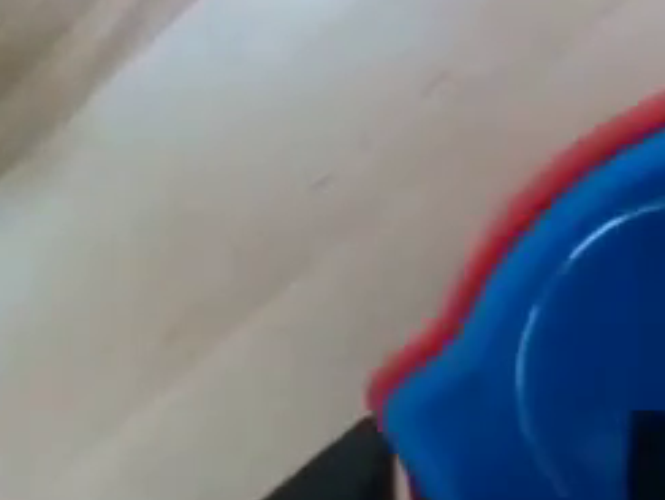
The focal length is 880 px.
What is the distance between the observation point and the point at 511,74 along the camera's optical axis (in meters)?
0.14

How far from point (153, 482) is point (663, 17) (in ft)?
0.38

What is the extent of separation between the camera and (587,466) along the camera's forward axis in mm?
139

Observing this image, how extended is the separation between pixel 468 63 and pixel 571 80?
0.02 metres

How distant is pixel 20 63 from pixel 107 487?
0.241ft

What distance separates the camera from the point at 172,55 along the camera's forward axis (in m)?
0.15

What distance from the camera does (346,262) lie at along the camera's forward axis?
5.82 inches

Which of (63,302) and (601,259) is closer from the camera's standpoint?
(601,259)

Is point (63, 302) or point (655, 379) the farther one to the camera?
point (63, 302)

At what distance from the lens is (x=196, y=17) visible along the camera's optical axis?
0.15 meters

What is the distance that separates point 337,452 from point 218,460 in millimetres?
68

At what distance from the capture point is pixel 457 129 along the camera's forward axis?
0.14m

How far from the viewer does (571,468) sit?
13.9cm

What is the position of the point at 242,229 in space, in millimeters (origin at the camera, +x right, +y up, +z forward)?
(-14, 3, 149)

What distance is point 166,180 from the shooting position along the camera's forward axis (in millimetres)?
150

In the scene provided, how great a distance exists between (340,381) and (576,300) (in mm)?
43

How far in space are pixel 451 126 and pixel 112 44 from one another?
5.6 centimetres

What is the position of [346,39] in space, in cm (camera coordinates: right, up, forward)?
(0.3, 3.3, 14.3)

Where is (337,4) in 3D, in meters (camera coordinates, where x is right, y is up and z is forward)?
(0.001, 0.039, 0.143)

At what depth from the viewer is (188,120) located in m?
0.15
